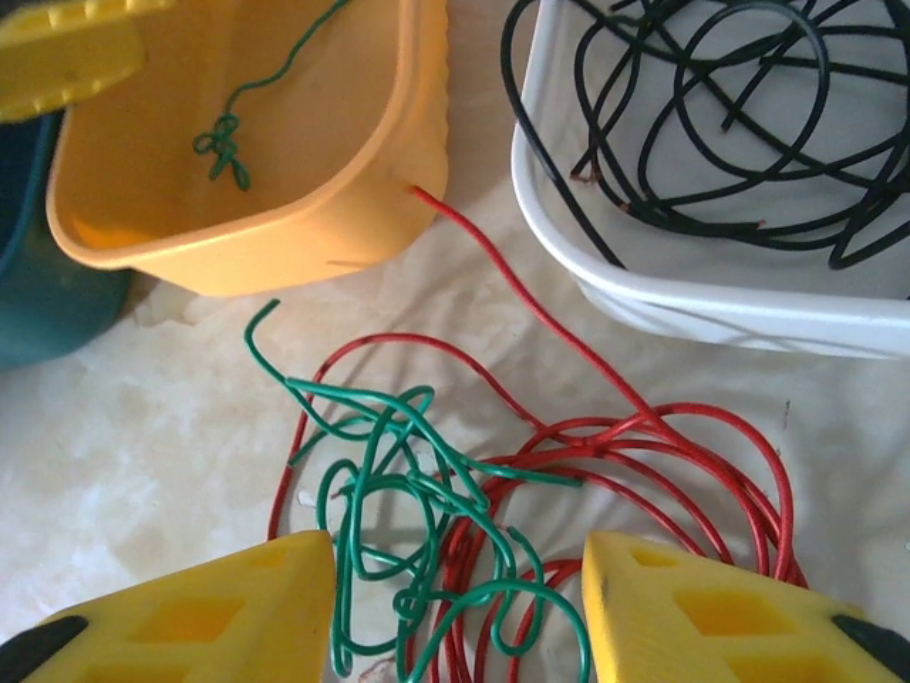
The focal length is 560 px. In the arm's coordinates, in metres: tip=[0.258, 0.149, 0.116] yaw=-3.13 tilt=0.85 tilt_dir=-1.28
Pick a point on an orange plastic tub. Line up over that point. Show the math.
Orange plastic tub: at (336, 141)
Going straight down, the gripper lands at: (550, 557)
Error right in the image: about -0.091 m
Error up in the image: about 0.189 m
Image right, in the arm's axes = (cos(yaw), sin(yaw)) = (cos(-3.13), sin(-3.13)) = (-1.000, -0.012)
Image up, in the arm's axes = (-sin(yaw), cos(yaw)) = (0.012, -1.000)
Move = error right * image right + error up * image up = -0.091 * (-1.000, -0.012) + 0.189 * (0.012, -1.000) = (0.093, -0.188) m
Goal = tip + move = (0.258, 0.149) + (0.093, -0.188) = (0.351, -0.039) m
Length of the move = sqrt(0.093^2 + (-0.188)^2) = 0.210 m
Lined up before the move (within 0.02 m)? 0.210 >= 0.02, so no
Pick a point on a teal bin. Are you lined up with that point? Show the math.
Teal bin: at (59, 302)
Going straight down, the gripper lands at: (550, 557)
Error right in the image: about -0.199 m
Error up in the image: about 0.103 m
Image right, in the arm's axes = (cos(yaw), sin(yaw)) = (cos(-3.13), sin(-3.13)) = (-1.000, -0.012)
Image up, in the arm's axes = (-sin(yaw), cos(yaw)) = (0.012, -1.000)
Move = error right * image right + error up * image up = -0.199 * (-1.000, -0.012) + 0.103 * (0.012, -1.000) = (0.200, -0.101) m
Goal = tip + move = (0.258, 0.149) + (0.200, -0.101) = (0.458, 0.048) m
Length of the move = sqrt(0.200^2 + (-0.101)^2) = 0.224 m
Lined up (within 0.02 m)? 0.224 >= 0.02, so no
